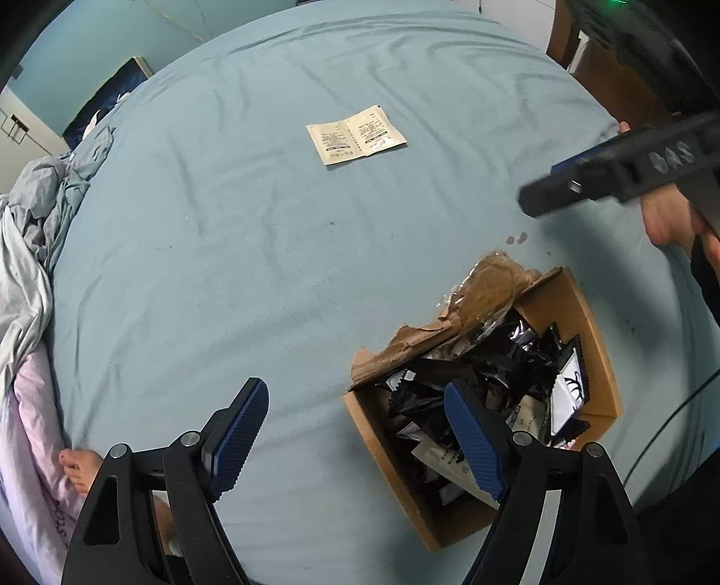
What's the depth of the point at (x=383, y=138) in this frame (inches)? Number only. 11
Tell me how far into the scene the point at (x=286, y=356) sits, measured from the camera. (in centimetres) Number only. 24
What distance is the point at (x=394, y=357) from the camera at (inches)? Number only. 6
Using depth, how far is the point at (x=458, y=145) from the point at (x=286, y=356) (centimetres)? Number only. 30
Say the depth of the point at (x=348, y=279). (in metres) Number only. 0.25
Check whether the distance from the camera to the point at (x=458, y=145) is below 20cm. No
